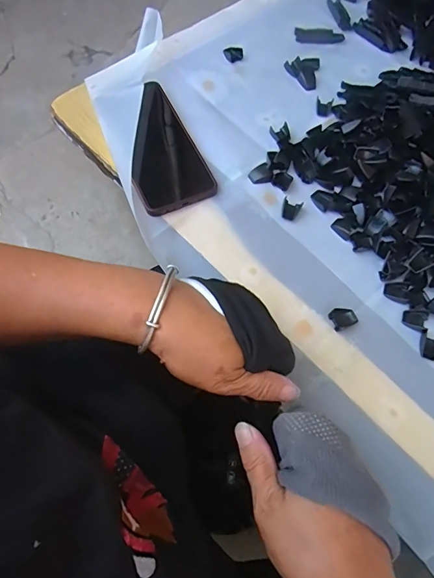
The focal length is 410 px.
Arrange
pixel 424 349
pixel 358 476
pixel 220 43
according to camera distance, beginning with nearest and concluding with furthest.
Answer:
pixel 358 476 → pixel 424 349 → pixel 220 43

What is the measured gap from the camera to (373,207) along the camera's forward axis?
41.8cm

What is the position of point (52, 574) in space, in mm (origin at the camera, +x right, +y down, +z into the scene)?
(-73, 128, 185)

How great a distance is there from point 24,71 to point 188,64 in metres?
0.822

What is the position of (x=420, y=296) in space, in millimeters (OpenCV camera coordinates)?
(189, 7, 384)

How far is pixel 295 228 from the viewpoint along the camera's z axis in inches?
16.31

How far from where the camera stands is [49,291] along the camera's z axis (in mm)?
272

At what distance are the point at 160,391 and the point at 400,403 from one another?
20.9 cm

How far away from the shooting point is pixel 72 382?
356 mm

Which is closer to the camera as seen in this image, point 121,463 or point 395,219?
point 121,463

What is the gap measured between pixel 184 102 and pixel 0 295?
311 millimetres

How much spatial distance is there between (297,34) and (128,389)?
0.486 metres

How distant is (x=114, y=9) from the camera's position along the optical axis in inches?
45.92

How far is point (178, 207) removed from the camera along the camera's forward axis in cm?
41.6

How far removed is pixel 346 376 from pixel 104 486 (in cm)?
21.8

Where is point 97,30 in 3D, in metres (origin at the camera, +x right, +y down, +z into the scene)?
(-0.336, -0.730, 1.165)

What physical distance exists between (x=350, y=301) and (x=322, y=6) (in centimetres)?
42.7

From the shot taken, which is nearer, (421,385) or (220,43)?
(421,385)

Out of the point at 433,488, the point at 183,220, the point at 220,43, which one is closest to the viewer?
the point at 433,488

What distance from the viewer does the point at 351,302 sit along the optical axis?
0.386m

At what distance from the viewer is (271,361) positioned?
0.293 meters

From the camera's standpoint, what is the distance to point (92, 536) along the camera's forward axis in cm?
20.8

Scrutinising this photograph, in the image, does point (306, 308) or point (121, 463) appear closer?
point (121, 463)
